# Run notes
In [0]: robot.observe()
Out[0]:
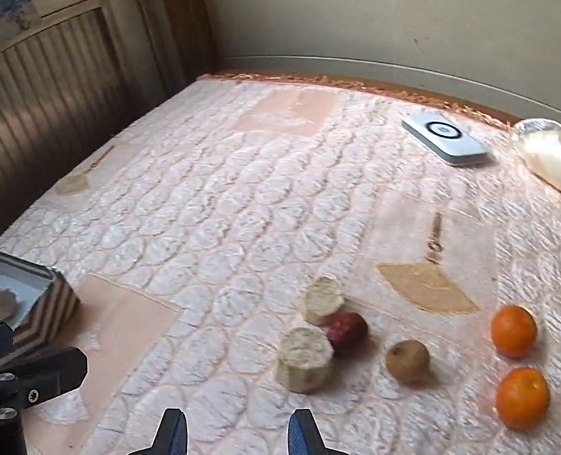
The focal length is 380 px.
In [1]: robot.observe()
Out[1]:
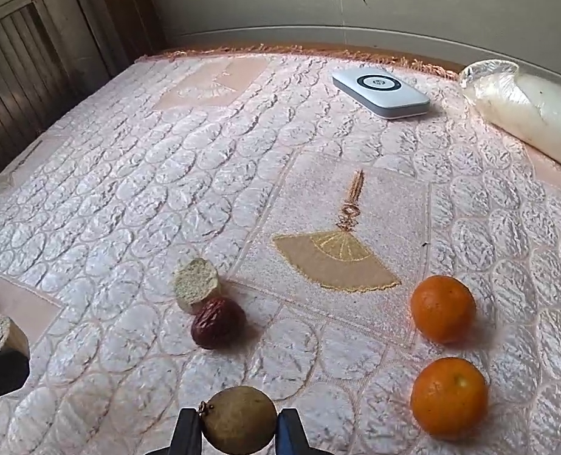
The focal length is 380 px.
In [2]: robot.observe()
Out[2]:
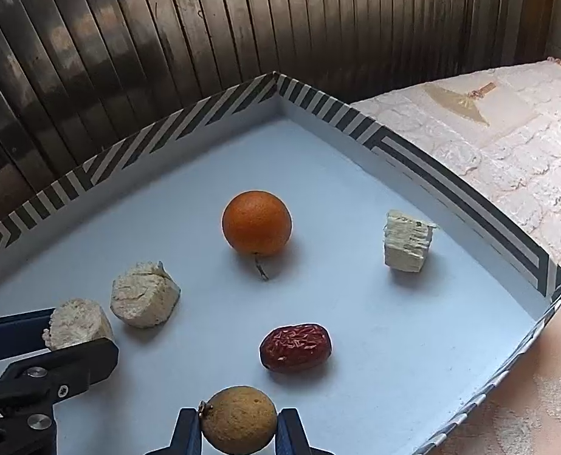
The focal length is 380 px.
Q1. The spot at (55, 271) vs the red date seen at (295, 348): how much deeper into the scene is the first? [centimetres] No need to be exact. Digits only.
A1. 6

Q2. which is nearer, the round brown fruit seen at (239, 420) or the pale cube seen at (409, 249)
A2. round brown fruit

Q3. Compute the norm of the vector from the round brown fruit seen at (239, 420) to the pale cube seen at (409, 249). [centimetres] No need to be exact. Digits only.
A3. 10

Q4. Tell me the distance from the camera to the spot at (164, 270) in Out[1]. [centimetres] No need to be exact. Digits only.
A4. 22

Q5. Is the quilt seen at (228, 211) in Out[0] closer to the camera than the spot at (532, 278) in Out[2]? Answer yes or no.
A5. No.

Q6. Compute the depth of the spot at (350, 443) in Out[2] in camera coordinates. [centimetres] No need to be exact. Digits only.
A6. 13

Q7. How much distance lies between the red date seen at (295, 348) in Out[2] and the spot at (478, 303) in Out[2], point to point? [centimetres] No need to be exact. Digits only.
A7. 10

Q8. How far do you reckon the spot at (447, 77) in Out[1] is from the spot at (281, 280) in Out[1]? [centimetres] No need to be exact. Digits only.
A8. 36

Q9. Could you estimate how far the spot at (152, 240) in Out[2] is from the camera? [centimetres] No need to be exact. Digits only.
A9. 20

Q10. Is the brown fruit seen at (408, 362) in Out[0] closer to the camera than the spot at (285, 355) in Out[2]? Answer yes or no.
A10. No.

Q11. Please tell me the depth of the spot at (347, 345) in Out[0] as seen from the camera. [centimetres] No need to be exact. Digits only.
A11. 20

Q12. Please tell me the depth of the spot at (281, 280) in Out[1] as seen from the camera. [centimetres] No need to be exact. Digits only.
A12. 20

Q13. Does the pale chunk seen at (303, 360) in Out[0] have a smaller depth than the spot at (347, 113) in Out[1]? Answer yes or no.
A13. Yes.

